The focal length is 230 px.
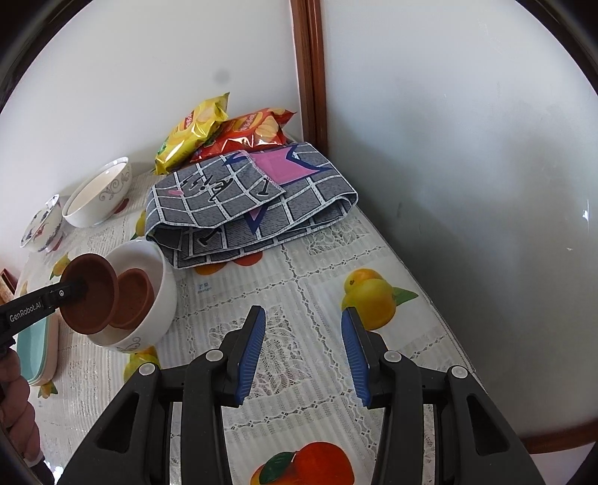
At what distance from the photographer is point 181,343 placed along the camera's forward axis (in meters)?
0.194

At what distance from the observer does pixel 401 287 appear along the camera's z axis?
21.7 cm

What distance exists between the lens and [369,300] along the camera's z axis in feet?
0.692

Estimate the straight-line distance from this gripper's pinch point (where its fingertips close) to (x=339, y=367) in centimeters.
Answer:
8.1

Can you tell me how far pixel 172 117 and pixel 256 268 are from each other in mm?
454

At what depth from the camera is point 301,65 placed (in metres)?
0.407

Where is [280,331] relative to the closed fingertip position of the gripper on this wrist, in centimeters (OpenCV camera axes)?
(-2.2, 3.4, 7.1)

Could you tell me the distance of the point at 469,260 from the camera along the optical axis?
0.891 ft

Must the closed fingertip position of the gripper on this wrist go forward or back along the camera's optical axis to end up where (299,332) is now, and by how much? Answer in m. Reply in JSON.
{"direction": "forward", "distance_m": 0.070}

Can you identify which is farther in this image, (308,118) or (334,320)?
(308,118)

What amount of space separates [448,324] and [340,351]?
0.933ft

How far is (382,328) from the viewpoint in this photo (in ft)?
0.641

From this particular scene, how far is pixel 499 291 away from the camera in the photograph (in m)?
0.226

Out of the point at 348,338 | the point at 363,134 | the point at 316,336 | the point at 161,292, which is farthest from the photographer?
the point at 363,134

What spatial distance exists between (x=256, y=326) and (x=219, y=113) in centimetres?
37.3

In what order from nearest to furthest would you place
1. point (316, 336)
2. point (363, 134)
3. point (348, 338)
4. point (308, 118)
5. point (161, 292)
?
point (348, 338) → point (161, 292) → point (316, 336) → point (363, 134) → point (308, 118)

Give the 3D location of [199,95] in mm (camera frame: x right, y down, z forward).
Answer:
(-240, -369, 399)

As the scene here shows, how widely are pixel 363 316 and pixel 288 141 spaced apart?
12.16 inches

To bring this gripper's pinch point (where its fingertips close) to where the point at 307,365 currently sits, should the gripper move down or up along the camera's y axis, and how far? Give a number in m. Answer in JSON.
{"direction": "down", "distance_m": 0.058}

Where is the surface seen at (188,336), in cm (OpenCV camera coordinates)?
(-11.4, 8.1, 19.9)

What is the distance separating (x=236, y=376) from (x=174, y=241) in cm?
23.1

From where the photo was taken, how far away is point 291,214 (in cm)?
25.4

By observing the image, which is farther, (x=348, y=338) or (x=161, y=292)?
(x=161, y=292)

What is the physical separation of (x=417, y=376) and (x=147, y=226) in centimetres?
25.7

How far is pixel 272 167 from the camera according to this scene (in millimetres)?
301

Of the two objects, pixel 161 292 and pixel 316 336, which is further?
pixel 316 336

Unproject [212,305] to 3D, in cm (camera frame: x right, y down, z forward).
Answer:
(-9.3, 5.2, 21.9)
